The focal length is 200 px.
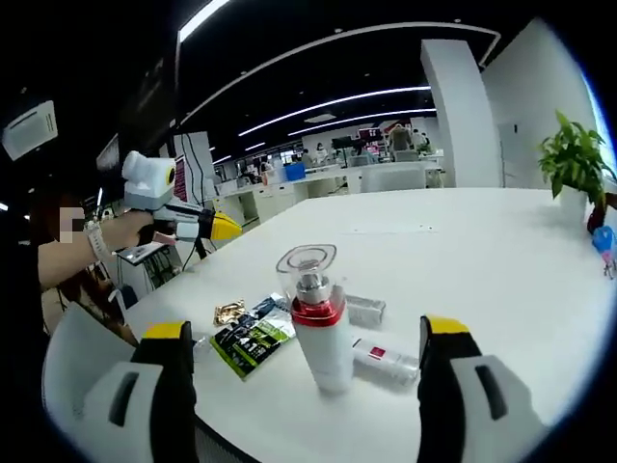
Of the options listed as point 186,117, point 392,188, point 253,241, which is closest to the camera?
point 253,241

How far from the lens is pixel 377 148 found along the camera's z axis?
4269 millimetres

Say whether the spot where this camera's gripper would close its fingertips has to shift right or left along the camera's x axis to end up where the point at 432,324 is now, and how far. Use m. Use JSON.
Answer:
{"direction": "right", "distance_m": 0.053}

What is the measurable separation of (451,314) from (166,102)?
2.541 feet

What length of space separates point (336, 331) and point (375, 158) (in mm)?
4072

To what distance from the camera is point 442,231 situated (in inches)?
18.08

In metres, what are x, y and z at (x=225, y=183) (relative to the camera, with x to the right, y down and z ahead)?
(-1.607, -0.946, 3.746)

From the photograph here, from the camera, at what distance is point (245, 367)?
217mm

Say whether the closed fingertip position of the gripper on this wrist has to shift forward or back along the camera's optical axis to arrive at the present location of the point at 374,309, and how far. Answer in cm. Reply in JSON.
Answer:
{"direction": "forward", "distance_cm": 12.1}

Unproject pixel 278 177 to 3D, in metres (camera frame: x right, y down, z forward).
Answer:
(-0.412, -0.804, 2.917)

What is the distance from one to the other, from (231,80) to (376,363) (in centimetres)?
357.4

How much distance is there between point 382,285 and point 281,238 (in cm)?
41.6

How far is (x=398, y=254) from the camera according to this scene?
416 millimetres

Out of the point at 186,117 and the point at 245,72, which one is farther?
the point at 186,117

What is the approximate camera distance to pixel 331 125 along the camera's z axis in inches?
191.88

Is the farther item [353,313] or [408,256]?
[408,256]

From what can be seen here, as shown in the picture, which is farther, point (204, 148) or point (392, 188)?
point (204, 148)

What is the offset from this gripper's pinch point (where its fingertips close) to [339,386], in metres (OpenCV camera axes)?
(0.024, 0.105, 0.036)

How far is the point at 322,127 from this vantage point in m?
4.95

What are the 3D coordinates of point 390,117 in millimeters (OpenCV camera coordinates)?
(2206, -2969, 4357)

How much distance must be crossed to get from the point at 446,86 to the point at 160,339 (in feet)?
9.41

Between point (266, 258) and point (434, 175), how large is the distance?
8.228ft

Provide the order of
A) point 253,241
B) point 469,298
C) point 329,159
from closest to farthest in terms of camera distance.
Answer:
1. point 469,298
2. point 253,241
3. point 329,159

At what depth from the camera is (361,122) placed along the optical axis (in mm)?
4645

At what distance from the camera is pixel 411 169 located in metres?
1.03

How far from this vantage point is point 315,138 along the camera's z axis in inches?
201.36

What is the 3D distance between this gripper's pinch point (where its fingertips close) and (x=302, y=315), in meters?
0.02
